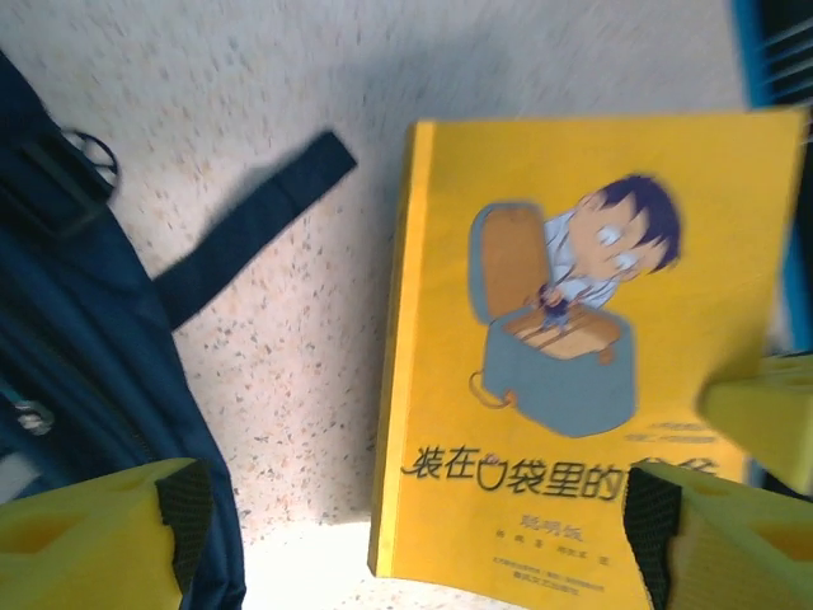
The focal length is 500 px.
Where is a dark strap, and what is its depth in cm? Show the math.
Location: (198, 276)
Edge pixels: (234, 209), (265, 244)
Size in pixels = √((265 − 234)² + (244 − 209)²) = 47 px
Real size ≈ 2.2 cm
Depth = focal length × real size / size in pixels = 500 × 2.2 / 47 = 23.4 cm
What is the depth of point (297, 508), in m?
0.248
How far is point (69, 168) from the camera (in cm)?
16.7
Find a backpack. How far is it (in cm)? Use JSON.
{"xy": [97, 400], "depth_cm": 16.2}
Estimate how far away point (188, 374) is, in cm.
22.6
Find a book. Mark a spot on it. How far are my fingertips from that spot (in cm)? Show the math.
Where the fingertips would meet: at (413, 486), depth ≈ 9.3 cm
Book: at (586, 266), depth ≈ 20.0 cm
Ahead = object depth − fingertip depth = 20.0 − 9.3 = 10.7 cm
Right of the fingertips ≈ 7.1 cm
Down from the fingertips ≈ -5.0 cm
Straight-line distance = √(ahead² + right² + down²) = √(10.7² + 7.1² + (-5.0)²) = 13.8 cm
